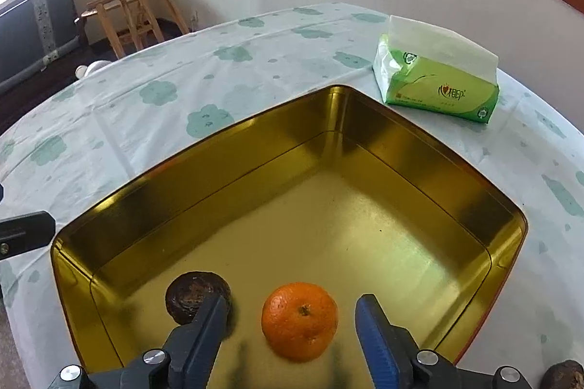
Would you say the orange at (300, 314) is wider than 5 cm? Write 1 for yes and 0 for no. 0
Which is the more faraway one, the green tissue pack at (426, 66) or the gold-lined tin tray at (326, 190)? The green tissue pack
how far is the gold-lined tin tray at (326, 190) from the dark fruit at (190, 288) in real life 11.9 cm
